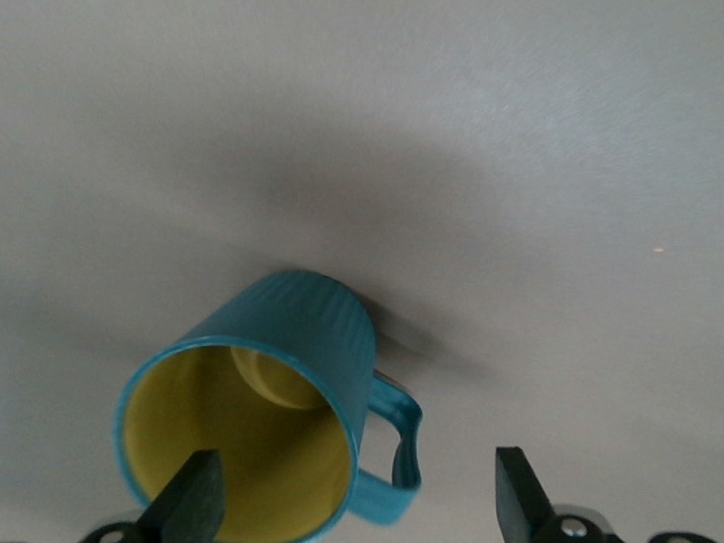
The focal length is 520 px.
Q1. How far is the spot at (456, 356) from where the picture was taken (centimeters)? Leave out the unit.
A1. 24.6

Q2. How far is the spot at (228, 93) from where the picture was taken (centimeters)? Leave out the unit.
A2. 23.2

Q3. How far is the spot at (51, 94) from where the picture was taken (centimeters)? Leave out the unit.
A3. 24.3

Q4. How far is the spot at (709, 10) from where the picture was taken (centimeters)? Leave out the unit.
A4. 19.8

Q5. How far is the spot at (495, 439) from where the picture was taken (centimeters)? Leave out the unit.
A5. 25.4

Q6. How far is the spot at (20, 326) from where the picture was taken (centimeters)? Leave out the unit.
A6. 27.4

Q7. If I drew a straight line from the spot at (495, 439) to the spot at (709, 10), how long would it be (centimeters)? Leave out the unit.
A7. 20.9

